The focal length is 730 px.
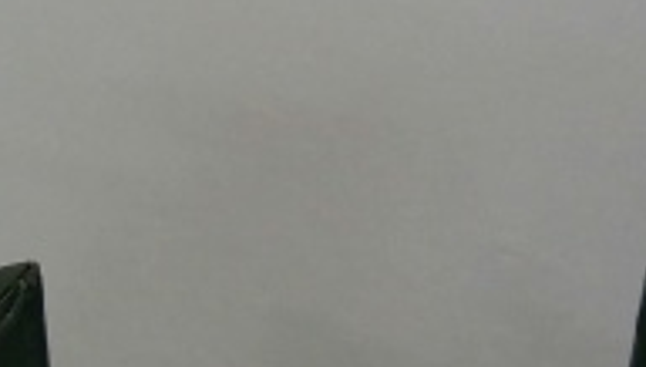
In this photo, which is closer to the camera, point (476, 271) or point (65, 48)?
point (476, 271)

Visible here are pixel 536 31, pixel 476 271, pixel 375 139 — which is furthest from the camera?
pixel 536 31

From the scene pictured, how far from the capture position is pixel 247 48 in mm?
195

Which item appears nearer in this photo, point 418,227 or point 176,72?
point 418,227

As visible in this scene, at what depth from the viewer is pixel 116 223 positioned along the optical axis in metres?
0.160

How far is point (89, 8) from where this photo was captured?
203 millimetres

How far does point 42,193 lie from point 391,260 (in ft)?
0.265

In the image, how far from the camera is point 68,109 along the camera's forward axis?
0.592 feet

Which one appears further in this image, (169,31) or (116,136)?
(169,31)

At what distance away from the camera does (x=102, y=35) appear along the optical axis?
7.73 inches

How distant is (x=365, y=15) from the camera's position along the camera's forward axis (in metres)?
0.205

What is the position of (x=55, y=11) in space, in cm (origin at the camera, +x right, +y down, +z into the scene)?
(-7.3, -4.7, 20.1)

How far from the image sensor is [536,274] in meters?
0.157

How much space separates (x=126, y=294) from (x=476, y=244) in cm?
7.6

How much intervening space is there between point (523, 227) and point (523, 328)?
25 mm

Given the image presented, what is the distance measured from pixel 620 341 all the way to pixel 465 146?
0.056 metres

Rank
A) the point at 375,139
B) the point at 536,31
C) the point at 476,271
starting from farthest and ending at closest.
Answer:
the point at 536,31, the point at 375,139, the point at 476,271

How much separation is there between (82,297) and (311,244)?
50 mm

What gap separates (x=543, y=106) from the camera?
18.6cm

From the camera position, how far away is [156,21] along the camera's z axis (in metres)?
0.200

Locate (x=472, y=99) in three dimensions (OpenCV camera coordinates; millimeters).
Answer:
(37, -20, 187)

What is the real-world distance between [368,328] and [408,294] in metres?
0.012

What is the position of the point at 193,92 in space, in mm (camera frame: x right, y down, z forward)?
(-33, -23, 185)
